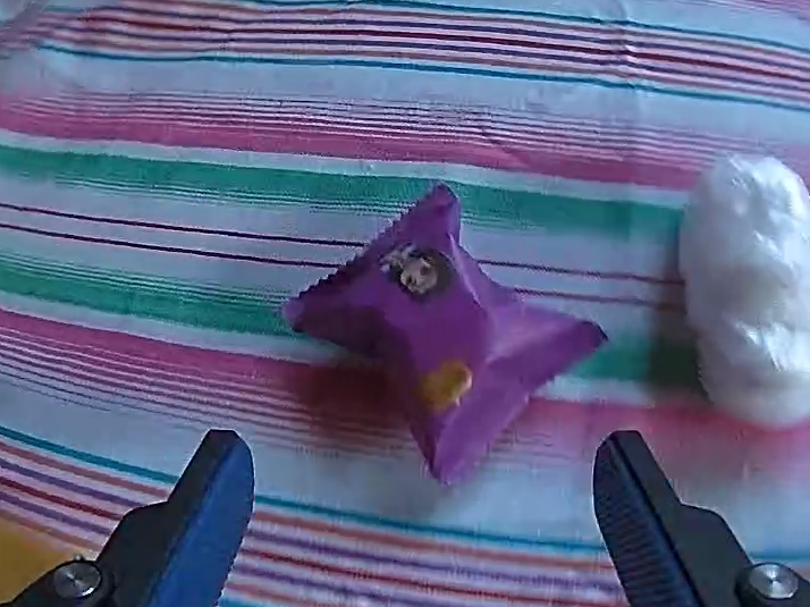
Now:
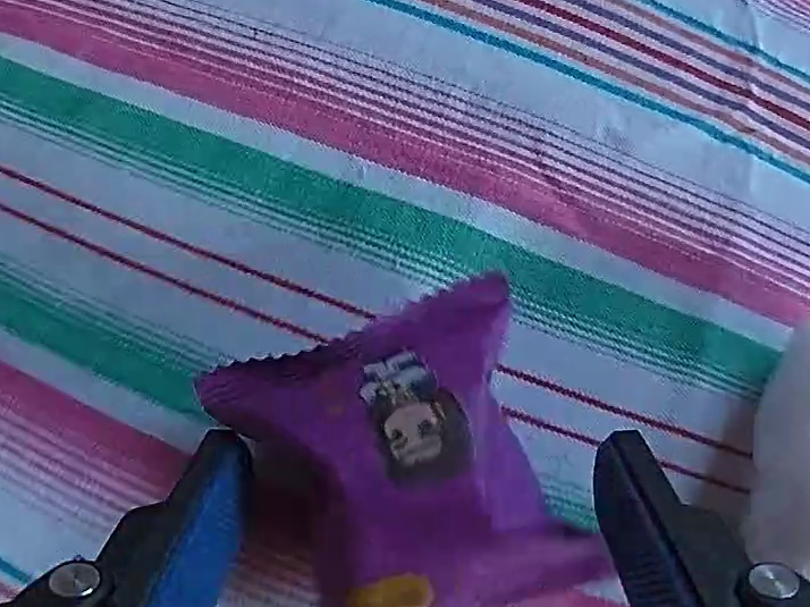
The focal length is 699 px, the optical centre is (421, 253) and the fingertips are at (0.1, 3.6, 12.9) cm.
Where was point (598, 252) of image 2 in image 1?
[540, 177]
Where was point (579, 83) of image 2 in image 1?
[501, 79]
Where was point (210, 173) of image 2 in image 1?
[269, 191]
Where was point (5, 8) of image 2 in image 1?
[102, 125]
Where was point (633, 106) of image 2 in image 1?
[542, 82]
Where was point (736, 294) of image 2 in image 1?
[647, 180]
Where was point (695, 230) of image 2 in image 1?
[606, 148]
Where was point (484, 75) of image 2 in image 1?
[436, 91]
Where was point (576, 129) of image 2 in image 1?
[505, 107]
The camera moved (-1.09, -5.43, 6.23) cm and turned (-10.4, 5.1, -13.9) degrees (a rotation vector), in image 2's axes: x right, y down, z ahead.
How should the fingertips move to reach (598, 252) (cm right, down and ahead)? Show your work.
Match in image 1: (540, 177)
Lens distortion: small
With the camera's turn undone = (540, 177) rotated by (10.4, -5.1, 13.9) degrees = (511, 72)
Disparity in y = 72 - 252 = -180 px
Pixels from centre = 72 - 253 = -181 px
Depth = (focal length * move down - pixels from centre * move ahead) / disparity = (699 * (-5.43) - (-181) * 6.23) / (-180) = (-3795.57 - (-1127.63)) / (-180) = -2667.94 / (-180) = 14.8 cm
Right of the camera = (x - centre x) * depth / focal length = (598 - 421) * 14.8 / 699 = 3.7 cm
Down from the camera = (y - centre y) * depth / focal length = (252 - 253) * 14.8 / 699 = 0.0 cm
Offset = (right, down, depth) - fingertips = (3.7, 0.0, 14.8) - (0.1, 3.6, 12.9) = (3.6, -3.6, 1.9) cm
Would the fingertips close on that exact spot? no
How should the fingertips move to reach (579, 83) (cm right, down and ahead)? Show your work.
Match in image 1: (501, 79)
Lens distortion: small
With the camera's turn undone = (501, 79) rotated by (10.4, -5.1, 13.9) degrees = (499, -41)
Disparity in y = -41 - 83 = -124 px
Pixels from centre = -41 - 253 = -294 px
Depth = (focal length * move down - pixels from centre * move ahead) / disparity = (699 * (-5.43) - (-294) * 6.23) / (-124) = (-3795.57 - (-1831.62)) / (-124) = -1963.95 / (-124) = 15.8 cm
Right of the camera: about 3.7 cm
Down from the camera: about -4.0 cm
Offset = (right, down, depth) - fingertips = (3.7, -4.0, 15.8) - (0.1, 3.6, 12.9) = (3.6, -7.6, 2.9) cm
Would the fingertips close on that exact spot? no
